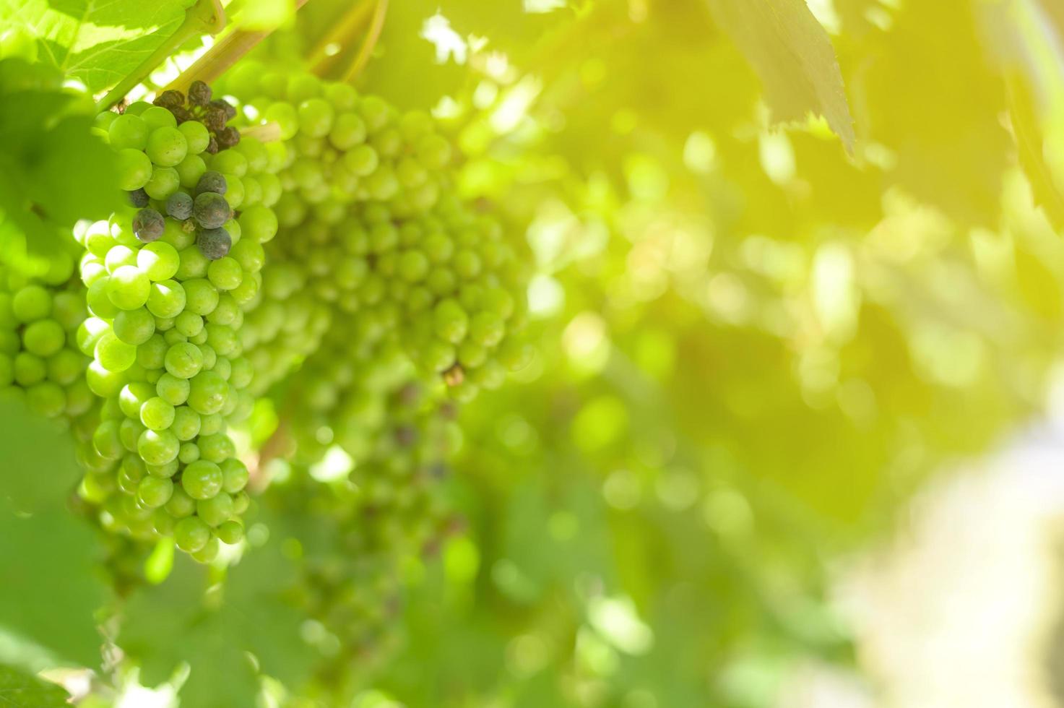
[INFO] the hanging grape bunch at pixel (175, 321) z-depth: 16.5 in
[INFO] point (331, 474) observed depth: 24.3 in
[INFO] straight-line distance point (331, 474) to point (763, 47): 11.9 in
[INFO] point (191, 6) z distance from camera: 17.2 in
